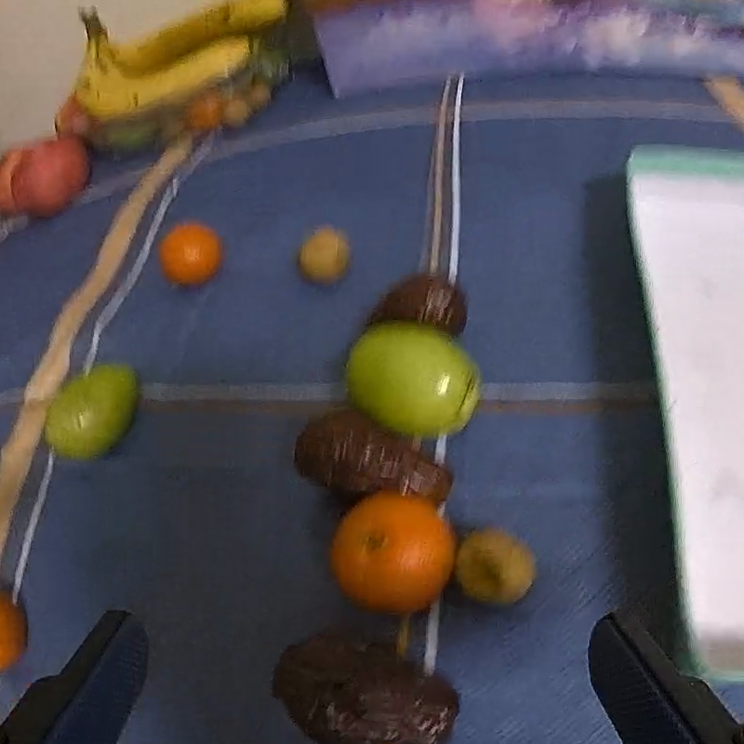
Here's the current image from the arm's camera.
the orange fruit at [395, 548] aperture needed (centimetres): 4
